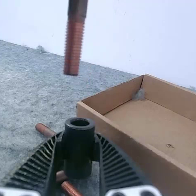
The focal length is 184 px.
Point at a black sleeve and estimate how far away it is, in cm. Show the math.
Pixel: (79, 147)
Endpoints: (78, 117), (78, 179)
Apparent size = 179 - 117 = 62 px
Real size ≈ 4.1 cm
Distance = focal length · real size / apparent size = 184 · 4.1 / 62 = 12.2 cm
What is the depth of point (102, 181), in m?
0.086
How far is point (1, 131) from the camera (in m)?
0.226
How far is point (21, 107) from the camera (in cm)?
27.3
